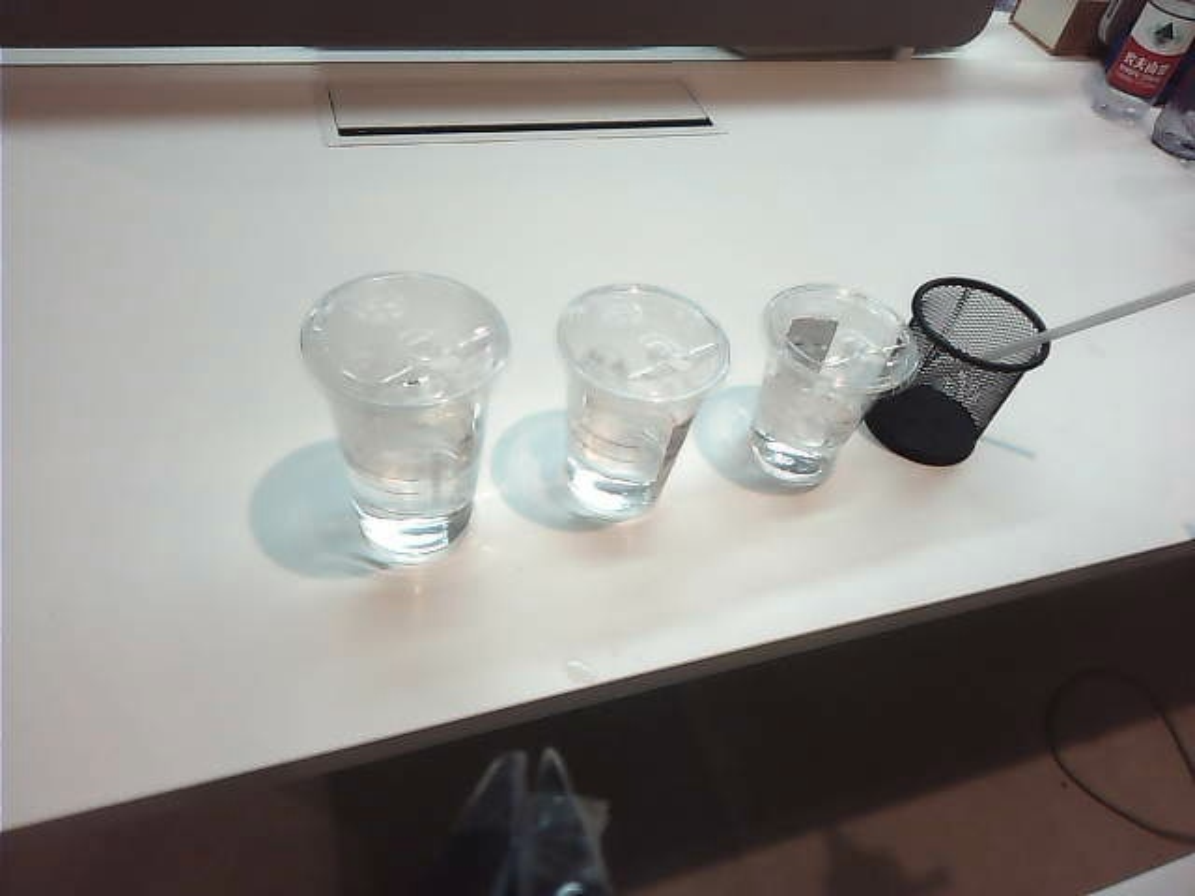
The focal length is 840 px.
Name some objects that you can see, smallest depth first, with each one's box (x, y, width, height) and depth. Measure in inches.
clear plastic cup: [301, 273, 209, 289], 15.5 in
clear plastic cup: [558, 284, 172, 235], 17.8 in
clear plastic cup: [751, 284, 168, 203], 20.5 in
black mesh pen holder: [866, 278, 183, 189], 22.4 in
plastic water bottle: [1092, 0, 103, 121], 38.8 in

